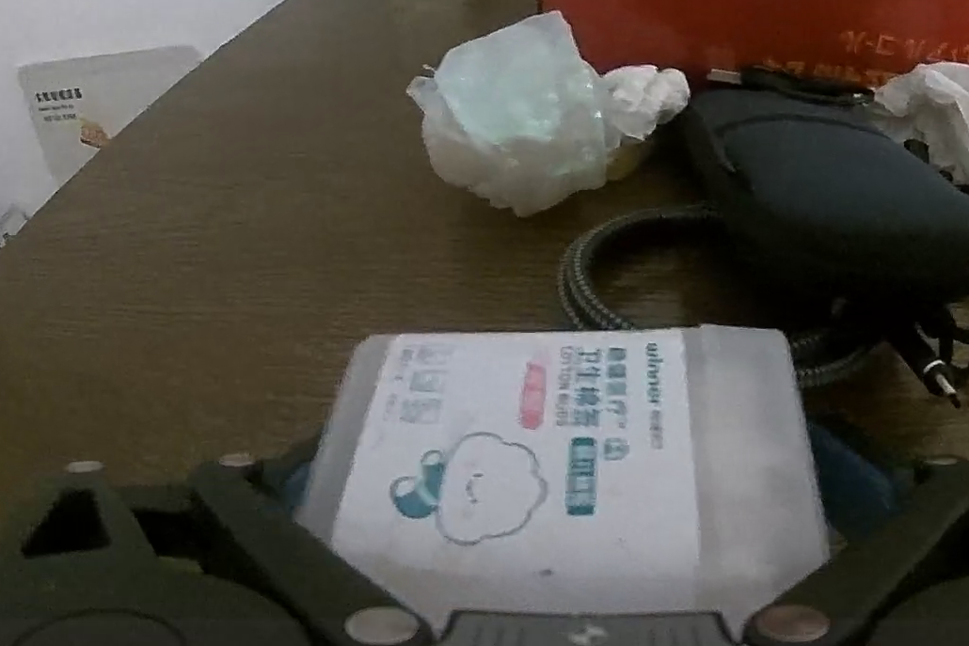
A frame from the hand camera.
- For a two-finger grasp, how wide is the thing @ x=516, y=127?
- 2.3 inches
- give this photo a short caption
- gripper over a cluttered wooden table
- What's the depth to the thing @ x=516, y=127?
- 7.8 inches
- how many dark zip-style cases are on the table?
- just one
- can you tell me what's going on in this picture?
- a gripper is at a brown wood-grain table with a white labelled box between its jaws, and a dark case, a braided cable, some crumpled white stuff and something red sit further back.
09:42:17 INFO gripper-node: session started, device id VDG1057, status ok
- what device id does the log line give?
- the device id in the log is VDG1057.
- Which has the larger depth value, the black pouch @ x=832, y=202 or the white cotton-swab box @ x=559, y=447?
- The black pouch
